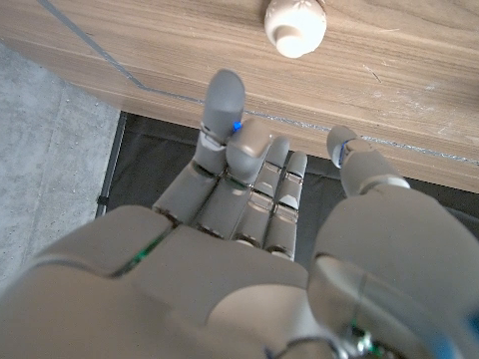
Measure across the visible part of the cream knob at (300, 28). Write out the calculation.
Real span: about 4.7 cm
Endpoints: (265, 28), (325, 28)
Span in the image = 325 - 265 = 60 px
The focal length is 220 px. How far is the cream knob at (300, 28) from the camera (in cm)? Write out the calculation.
Depth = focal length * real span / span in the image = 220 * 4.7 / 60 = 17.2 cm
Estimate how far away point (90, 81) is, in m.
0.47
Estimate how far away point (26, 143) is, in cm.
46.8
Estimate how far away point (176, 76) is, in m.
0.35
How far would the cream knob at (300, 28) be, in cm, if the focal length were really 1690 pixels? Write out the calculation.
Depth = focal length * real span / span in the image = 1690 * 4.7 / 60 = 132.4 cm
